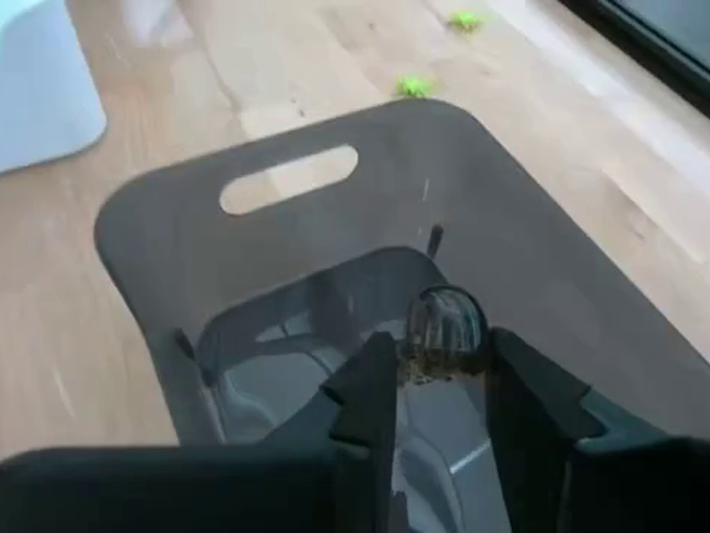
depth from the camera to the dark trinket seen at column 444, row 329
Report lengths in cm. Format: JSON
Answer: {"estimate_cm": 9.9}
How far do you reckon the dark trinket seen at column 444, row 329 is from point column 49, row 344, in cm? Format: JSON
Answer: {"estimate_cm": 19.1}
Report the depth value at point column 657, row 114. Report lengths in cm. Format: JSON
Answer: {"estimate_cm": 32.6}
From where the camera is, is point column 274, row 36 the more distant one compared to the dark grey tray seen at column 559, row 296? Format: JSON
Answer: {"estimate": true}
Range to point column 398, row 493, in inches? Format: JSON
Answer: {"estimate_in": 7.2}
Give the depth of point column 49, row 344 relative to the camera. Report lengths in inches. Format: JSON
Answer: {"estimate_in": 8.4}
